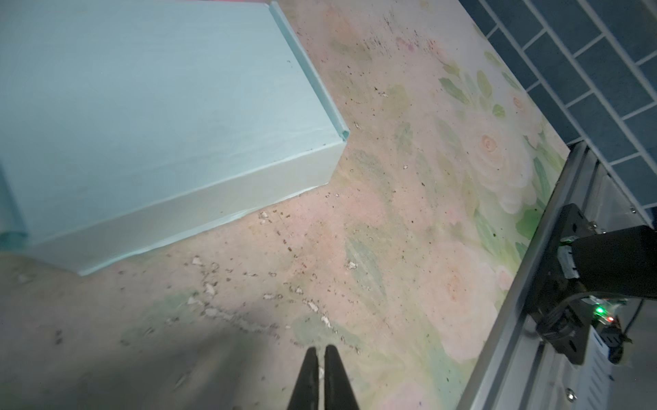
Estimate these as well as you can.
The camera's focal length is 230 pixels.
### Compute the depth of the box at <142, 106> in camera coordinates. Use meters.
~0.102 m.

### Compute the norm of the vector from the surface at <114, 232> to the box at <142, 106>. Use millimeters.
~53 mm.

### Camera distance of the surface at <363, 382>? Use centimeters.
~14.5 cm.

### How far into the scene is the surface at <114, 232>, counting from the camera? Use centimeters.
~9.5 cm.

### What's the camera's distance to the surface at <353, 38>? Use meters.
~0.250 m.

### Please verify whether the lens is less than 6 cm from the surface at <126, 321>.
No.

